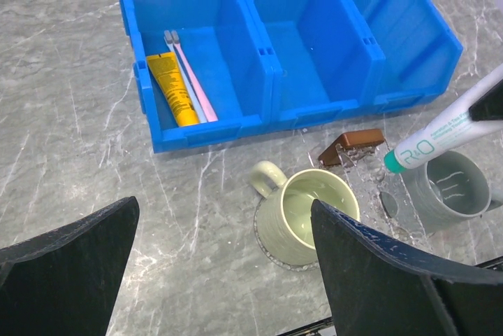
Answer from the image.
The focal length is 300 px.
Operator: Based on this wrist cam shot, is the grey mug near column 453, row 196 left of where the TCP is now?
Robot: No
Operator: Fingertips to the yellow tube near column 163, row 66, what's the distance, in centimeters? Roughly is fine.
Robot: About 35 centimeters.
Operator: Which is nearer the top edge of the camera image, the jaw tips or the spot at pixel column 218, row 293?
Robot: The jaw tips are closer to the top edge than the spot at pixel column 218, row 293.
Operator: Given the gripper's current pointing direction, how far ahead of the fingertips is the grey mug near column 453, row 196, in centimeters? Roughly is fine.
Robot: Approximately 16 centimeters.
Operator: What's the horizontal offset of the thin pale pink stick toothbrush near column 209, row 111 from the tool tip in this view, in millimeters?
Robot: 35 millimeters to the left, more or less.
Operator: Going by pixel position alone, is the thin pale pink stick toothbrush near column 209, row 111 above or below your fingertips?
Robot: In the 2D image, the thin pale pink stick toothbrush near column 209, row 111 is above the fingertips.
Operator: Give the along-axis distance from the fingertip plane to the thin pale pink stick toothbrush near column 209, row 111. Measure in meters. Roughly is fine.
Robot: Around 0.26 meters to go.
